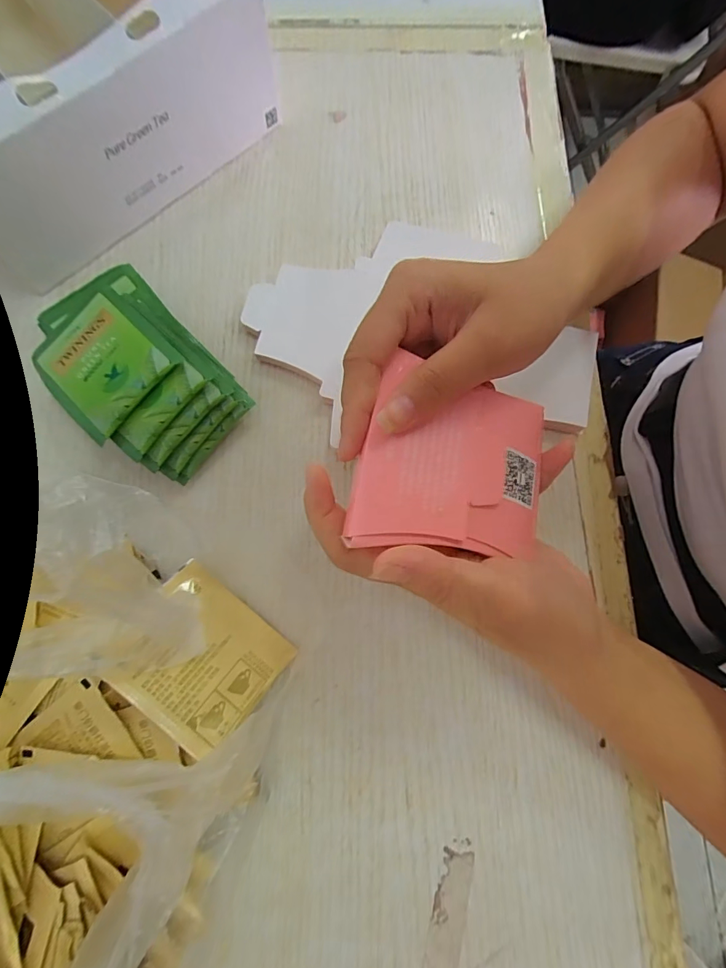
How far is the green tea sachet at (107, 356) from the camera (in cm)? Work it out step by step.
Endpoints: (141, 316), (59, 403)
Actual size ≈ 6.6 cm
Size in pixels = √((141 - 59)² + (403 - 316)²) = 120 px
Focal length ≈ 420 px
Depth = focal length · actual size / size in pixels = 420 · 6.6 / 120 = 23.1 cm
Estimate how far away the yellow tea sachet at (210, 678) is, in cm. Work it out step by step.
Endpoints: (247, 604), (148, 720)
Actual size ≈ 7.6 cm
Size in pixels = √((247 - 148)² + (720 - 604)²) = 153 px
Depth = focal length · actual size / size in pixels = 420 · 7.6 / 153 = 20.9 cm
